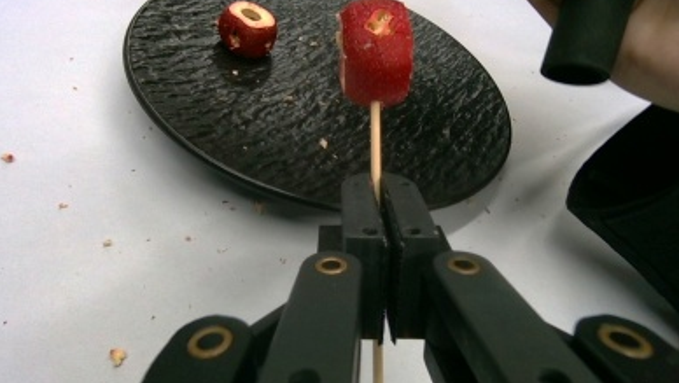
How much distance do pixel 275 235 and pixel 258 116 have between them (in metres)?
0.06

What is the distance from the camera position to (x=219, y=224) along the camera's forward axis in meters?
0.15

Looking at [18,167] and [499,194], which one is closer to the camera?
[18,167]

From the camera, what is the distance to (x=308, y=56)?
0.23 meters

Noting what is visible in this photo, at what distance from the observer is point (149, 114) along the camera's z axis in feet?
0.48

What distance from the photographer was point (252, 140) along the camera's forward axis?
16.5cm

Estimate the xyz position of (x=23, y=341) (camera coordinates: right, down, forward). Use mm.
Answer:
(-93, 44, 111)

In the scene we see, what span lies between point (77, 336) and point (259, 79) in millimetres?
139

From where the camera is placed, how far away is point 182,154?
0.17m

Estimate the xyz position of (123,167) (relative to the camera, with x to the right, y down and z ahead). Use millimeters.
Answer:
(-90, -10, 156)

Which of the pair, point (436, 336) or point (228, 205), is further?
point (228, 205)

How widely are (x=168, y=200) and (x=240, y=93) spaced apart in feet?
0.22

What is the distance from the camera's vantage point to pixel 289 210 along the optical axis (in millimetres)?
164

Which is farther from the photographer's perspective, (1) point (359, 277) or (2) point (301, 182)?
(2) point (301, 182)

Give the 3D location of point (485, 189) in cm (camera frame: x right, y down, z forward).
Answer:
(7.9, -0.1, 20.6)

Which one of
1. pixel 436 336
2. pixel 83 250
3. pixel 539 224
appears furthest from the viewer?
pixel 539 224

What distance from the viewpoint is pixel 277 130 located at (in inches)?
6.98

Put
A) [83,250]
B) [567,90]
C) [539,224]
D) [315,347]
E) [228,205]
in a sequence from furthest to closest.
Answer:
[567,90]
[539,224]
[228,205]
[83,250]
[315,347]

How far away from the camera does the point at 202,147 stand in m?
0.14

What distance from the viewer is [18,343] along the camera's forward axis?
0.361 feet

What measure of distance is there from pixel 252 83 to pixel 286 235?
0.09 metres

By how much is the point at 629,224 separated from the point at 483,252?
0.06 m

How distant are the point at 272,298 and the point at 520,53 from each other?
31.7cm
